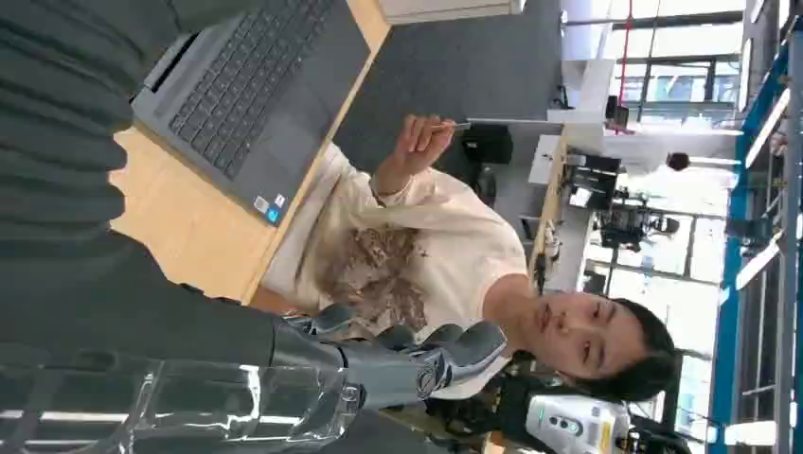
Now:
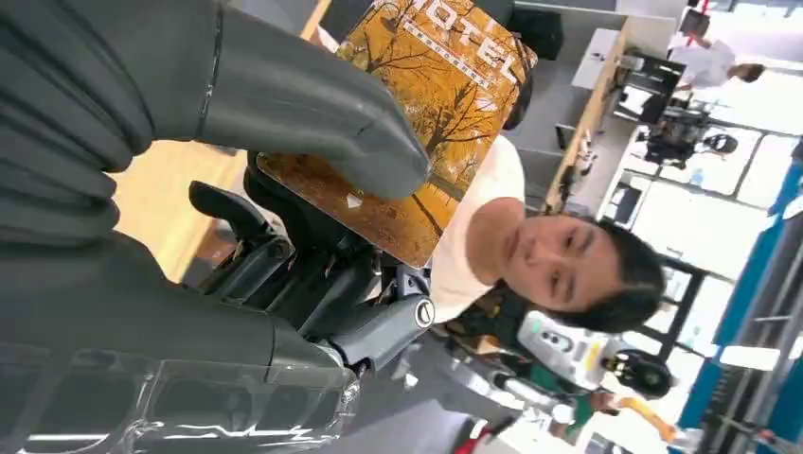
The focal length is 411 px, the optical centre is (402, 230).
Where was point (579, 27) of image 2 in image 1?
[524, 136]
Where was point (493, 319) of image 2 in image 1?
[496, 411]
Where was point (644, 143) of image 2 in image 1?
[598, 231]
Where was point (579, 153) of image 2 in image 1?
[546, 241]
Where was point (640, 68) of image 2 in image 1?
[584, 163]
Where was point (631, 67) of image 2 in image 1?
[576, 164]
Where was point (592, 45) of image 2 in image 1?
[539, 148]
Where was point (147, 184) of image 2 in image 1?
[206, 249]
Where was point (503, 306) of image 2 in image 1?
[504, 396]
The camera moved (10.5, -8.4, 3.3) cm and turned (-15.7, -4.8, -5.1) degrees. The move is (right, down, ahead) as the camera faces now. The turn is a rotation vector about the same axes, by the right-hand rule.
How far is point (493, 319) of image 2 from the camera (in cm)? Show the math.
Same point in image 1: (496, 411)
Lens distortion: small
Corrected for the turn = (496, 411) rotated by (15.7, 4.8, 5.1) degrees = (513, 299)
Disparity in x = 513 - 493 = 20 px
Pixels from centre = 513 - 402 = 111 px
Depth = (focal length * move right - pixels from centre * move ahead) / disparity = (411 * 10.5 - 111 * 3.3) / 20 = (4315.5 - 366.3) / 20 = 3949.2 / 20 = 197.5 cm
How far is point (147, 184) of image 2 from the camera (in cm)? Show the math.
Same point in image 1: (206, 249)
Lens distortion: small
Corrected for the turn = (206, 249) rotated by (15.7, 4.8, 5.1) degrees = (246, 120)
Disparity in x = 246 - 147 = 99 px
Pixels from centre = 246 - 402 = -156 px
Depth = (focal length * move right - pixels from centre * move ahead) / disparity = (411 * 10.5 - (-156) * 3.3) / 99 = (4315.5 - (-514.8)) / 99 = 4830.3 / 99 = 48.8 cm
